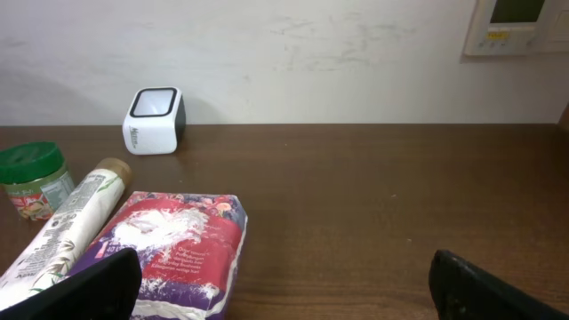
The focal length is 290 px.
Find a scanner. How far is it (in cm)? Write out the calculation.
Position in the image: (153, 120)
Opposite edges: (124, 121), (185, 121)
Size in the image = 185 - 124 = 61 px
Actual size ≈ 10.4 cm
Depth = focal length · actual size / size in the image = 290 · 10.4 / 61 = 49.4 cm
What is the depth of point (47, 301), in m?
0.062
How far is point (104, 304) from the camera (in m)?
0.078
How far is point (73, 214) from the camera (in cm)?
32.1
